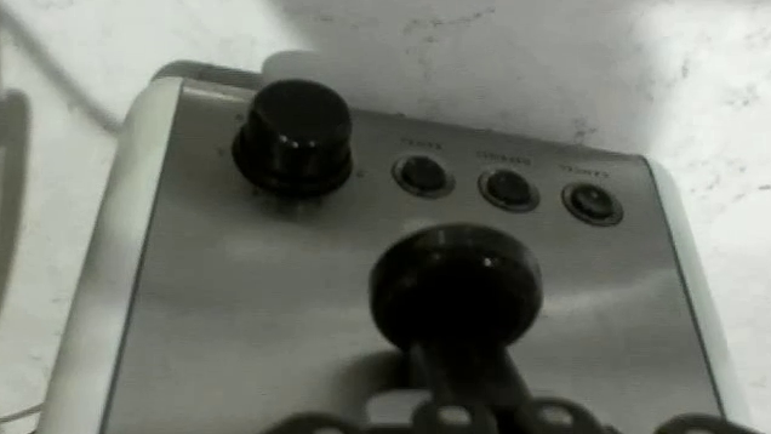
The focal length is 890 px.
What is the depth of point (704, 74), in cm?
25.6
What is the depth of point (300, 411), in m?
0.179
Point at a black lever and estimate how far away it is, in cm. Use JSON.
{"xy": [456, 281], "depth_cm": 16.3}
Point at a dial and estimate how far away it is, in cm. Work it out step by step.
Location: (296, 137)
Edges: (233, 138), (350, 138)
Span in pixels = 350 - 233 = 117 px
Physical span: about 2.9 cm
Distance from the camera = focal length * physical span / span in pixels = 890 * 2.9 / 117 = 22.1 cm
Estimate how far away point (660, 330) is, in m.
0.205
